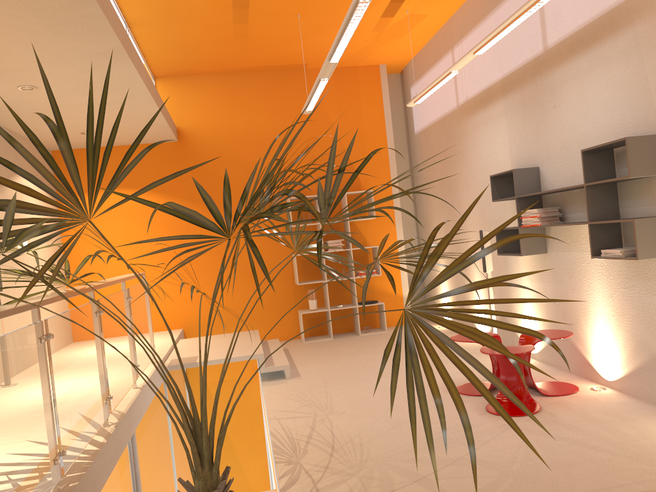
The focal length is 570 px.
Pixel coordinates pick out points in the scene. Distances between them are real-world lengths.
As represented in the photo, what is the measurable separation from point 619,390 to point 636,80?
229 cm

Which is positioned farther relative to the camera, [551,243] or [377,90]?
[377,90]

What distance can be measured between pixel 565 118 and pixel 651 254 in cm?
151

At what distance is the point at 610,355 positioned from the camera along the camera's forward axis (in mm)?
4410

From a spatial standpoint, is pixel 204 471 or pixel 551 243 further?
pixel 551 243

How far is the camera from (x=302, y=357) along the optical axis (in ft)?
22.4

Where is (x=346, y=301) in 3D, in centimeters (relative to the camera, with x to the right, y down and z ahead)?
(27, 81, 826)

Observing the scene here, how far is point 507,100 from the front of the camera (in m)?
5.59

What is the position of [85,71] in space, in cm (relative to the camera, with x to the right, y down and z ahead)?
(-197, -142, 462)

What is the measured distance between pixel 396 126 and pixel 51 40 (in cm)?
583

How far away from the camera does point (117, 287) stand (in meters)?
7.77

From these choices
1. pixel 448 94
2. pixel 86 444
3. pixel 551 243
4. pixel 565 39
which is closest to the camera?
pixel 86 444

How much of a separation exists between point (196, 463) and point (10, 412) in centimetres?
90

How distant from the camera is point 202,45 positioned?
680 cm

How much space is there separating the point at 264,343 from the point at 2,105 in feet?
12.8

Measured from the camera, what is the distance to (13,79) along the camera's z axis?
15.2ft

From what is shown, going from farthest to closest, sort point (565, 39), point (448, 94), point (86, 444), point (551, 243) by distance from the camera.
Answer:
1. point (448, 94)
2. point (551, 243)
3. point (565, 39)
4. point (86, 444)

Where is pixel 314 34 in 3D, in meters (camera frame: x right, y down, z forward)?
(-0.16, -2.55, 6.85)

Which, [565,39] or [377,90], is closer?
[565,39]

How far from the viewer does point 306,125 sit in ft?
26.8

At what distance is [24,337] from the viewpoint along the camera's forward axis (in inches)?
93.0

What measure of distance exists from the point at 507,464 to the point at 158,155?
6219mm

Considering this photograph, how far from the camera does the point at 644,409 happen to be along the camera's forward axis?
3916 mm
